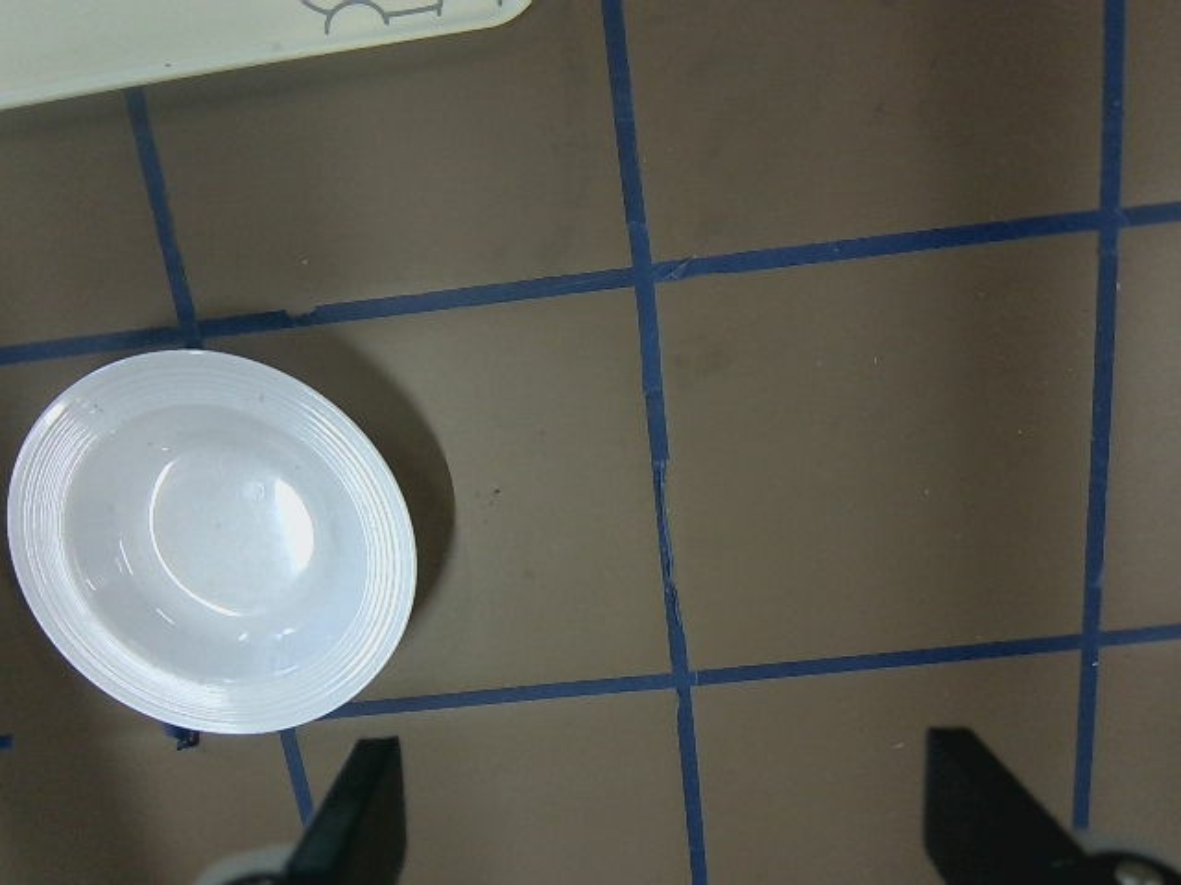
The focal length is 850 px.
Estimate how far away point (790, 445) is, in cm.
46.9
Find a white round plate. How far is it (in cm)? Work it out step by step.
Location: (211, 535)
Opposite edges: (63, 394), (359, 690)
Apparent size = sqrt((359 - 63)**2 + (690 - 394)**2) = 419 px
Physical size ~ 22.2 cm
Depth = focal length * physical size / apparent size = 850 * 22.2 / 419 = 45.0 cm
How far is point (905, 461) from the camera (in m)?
0.470
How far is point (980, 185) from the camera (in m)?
0.430
